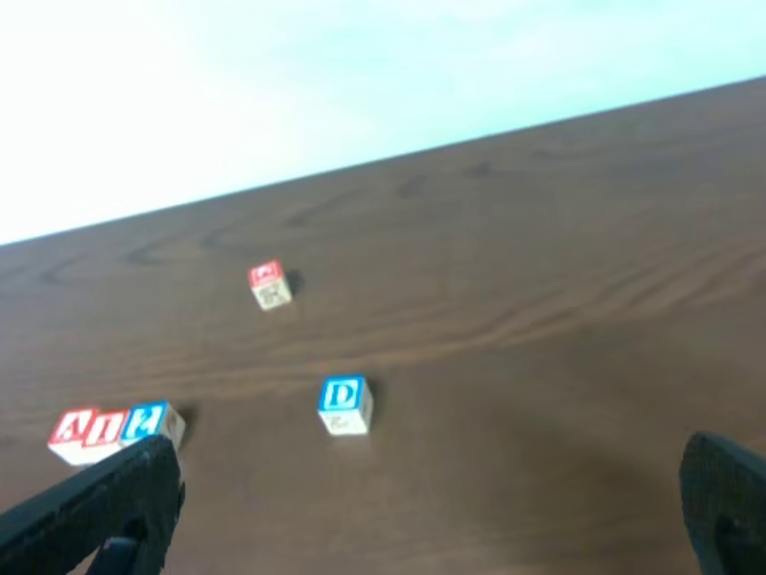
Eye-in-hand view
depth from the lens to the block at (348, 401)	36.4 cm
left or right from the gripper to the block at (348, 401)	left
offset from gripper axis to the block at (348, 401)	5.4 cm left and 15.4 cm down
